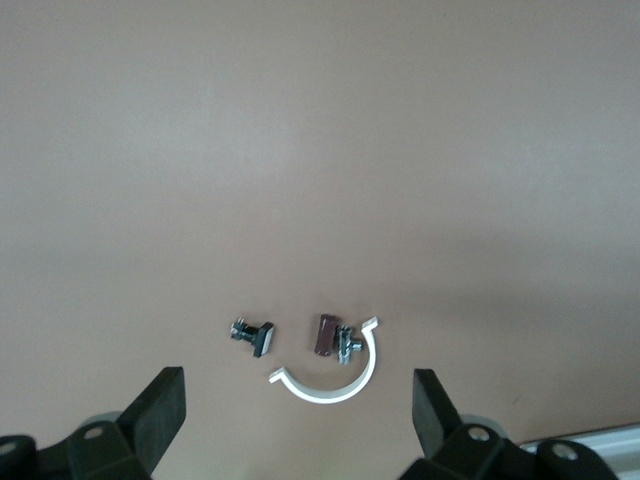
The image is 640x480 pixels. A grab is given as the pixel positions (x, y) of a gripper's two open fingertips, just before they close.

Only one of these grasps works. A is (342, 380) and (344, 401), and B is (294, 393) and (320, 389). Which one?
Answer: A

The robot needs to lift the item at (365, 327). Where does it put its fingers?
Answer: [[342, 374], [376, 385]]

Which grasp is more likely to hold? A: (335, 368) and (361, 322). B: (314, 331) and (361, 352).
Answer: B

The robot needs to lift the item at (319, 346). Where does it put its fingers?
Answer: [[327, 359], [346, 321]]

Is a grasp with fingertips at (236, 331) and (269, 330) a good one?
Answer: No

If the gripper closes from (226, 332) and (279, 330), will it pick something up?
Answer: Yes

